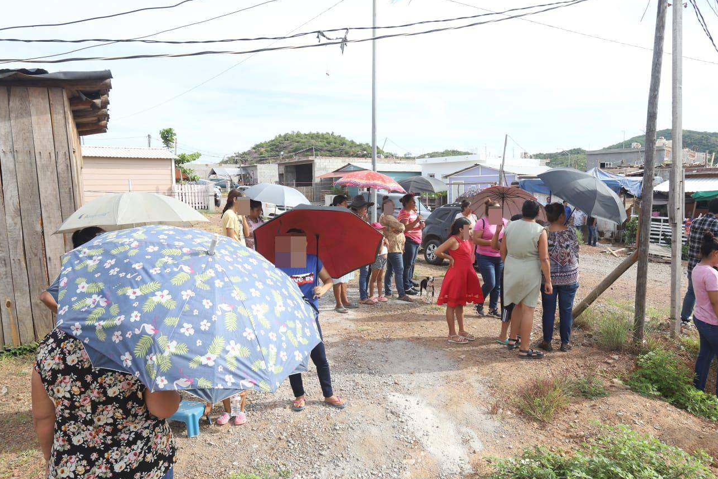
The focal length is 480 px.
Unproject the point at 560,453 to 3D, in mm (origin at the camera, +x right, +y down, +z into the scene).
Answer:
(1540, 1634, 3557)

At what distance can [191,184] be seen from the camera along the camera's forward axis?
96.0ft

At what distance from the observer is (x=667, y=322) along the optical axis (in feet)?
21.4

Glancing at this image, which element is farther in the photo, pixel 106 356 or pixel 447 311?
pixel 447 311

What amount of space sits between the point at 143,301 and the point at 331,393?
3.14m

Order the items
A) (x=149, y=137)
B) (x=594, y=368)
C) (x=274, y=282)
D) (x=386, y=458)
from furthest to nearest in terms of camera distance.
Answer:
(x=149, y=137)
(x=594, y=368)
(x=386, y=458)
(x=274, y=282)

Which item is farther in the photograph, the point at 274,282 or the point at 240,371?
the point at 274,282

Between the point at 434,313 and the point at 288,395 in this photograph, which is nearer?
the point at 288,395

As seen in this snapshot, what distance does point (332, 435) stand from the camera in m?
4.02

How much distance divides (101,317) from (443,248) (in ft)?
15.8

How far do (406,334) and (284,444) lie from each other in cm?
312

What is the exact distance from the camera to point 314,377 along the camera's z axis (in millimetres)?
5229

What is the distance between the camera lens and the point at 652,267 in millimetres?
13678

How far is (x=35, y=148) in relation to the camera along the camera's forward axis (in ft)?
17.7

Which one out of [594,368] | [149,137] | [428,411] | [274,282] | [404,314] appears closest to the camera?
[274,282]

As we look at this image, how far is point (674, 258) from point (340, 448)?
4943 millimetres

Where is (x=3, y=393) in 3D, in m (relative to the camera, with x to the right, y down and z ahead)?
(-3.41, 1.49, 4.70)

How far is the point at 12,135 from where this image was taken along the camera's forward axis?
531 cm

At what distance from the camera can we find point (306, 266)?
166 inches

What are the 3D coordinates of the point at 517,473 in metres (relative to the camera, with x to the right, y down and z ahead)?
(1.13, 1.67, 3.33)

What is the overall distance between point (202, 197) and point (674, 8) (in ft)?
84.9

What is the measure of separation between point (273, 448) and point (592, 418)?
2887 millimetres

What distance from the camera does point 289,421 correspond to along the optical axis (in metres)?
4.24
